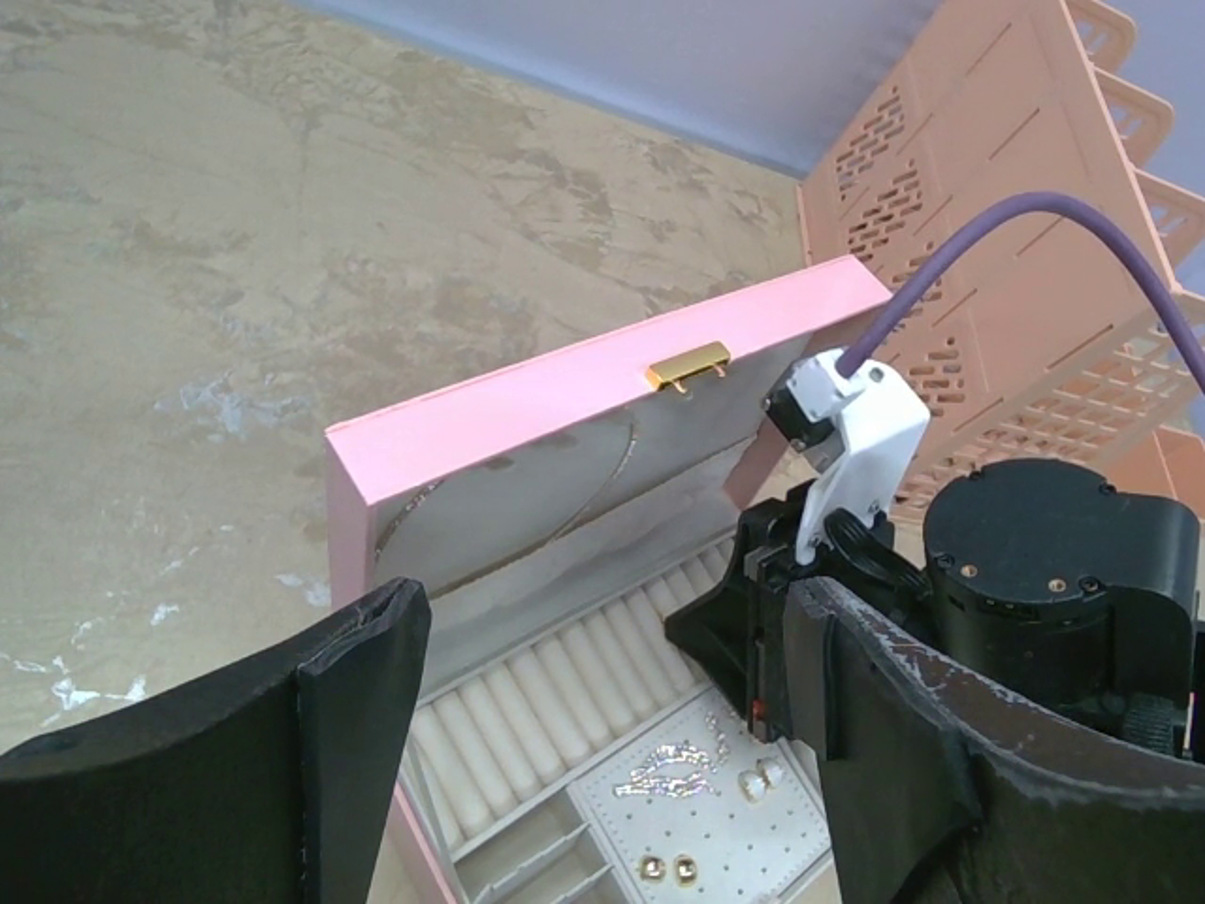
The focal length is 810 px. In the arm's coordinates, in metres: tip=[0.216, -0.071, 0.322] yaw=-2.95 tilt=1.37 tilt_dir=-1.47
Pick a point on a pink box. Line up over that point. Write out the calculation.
Pink box: pixel (528, 488)
Spot straight below the gripper: (399, 799)
Error right in the image ≈ 0.012 m
Error up in the image ≈ 0.089 m
Image right, in the arm's axes = (cos(yaw), sin(yaw)) = (cos(-2.95), sin(-2.95)) = (-0.982, -0.190)
Image up, in the arm's axes = (-sin(yaw), cos(yaw)) = (0.190, -0.982)
Move = error right × image right + error up × image up = 0.012 × (-0.982, -0.190) + 0.089 × (0.190, -0.982) = (0.005, -0.090) m
Target = tip + move = (0.216, -0.071) + (0.005, -0.090) = (0.221, -0.161) m
Distance to move = √(0.005² + (-0.090)²) = 0.090 m
Already lined up (within 0.02 m)? 0.090 ≥ 0.02, so no
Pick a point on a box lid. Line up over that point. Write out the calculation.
Box lid: pixel (417, 484)
Spot straight below the gripper: (399, 799)
Error right in the image ≈ -0.033 m (measured parallel to the ground, though from here the point appears right of the landing spot)
Error up in the image ≈ 0.049 m
Image right, in the arm's axes = (cos(yaw), sin(yaw)) = (cos(-2.95), sin(-2.95)) = (-0.982, -0.190)
Image up, in the arm's axes = (-sin(yaw), cos(yaw)) = (0.190, -0.982)
Move = error right × image right + error up × image up = -0.033 × (-0.982, -0.190) + 0.049 × (0.190, -0.982) = (0.042, -0.042) m
Target = tip + move = (0.216, -0.071) + (0.042, -0.042) = (0.258, -0.113) m
Distance to move = √(0.042² + (-0.042)²) = 0.059 m
Already lined up (within 0.02 m)? 0.059 ≥ 0.02, so no
